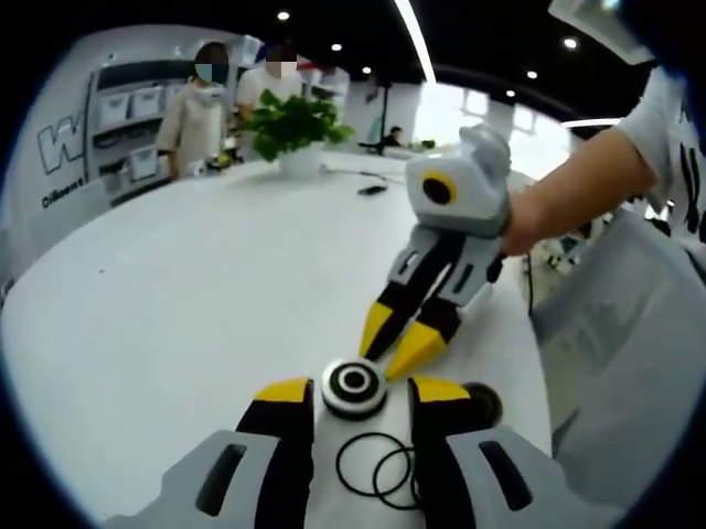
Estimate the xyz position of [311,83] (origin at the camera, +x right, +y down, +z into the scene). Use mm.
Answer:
(-681, -2724, 2557)

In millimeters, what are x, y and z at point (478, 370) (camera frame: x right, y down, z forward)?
(99, 83, 164)

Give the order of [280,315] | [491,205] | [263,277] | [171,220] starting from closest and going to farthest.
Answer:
[491,205]
[280,315]
[263,277]
[171,220]

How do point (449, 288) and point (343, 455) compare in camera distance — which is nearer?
point (343, 455)

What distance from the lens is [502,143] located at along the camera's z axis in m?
0.126

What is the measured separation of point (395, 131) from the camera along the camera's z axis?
356.6 centimetres

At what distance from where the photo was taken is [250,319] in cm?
19.2

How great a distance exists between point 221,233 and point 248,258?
0.364 feet

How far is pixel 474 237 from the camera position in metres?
0.165

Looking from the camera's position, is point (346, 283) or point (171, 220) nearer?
point (346, 283)

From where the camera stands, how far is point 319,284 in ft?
0.799

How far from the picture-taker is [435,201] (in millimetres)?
161

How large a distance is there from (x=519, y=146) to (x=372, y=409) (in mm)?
5193

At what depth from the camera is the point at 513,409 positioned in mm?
129

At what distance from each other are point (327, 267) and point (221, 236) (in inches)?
7.55

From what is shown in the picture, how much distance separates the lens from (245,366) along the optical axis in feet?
0.491

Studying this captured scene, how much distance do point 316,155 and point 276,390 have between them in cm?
73.7

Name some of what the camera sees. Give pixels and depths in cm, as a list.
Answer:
- metal wheel [354,388]: 12.8 cm
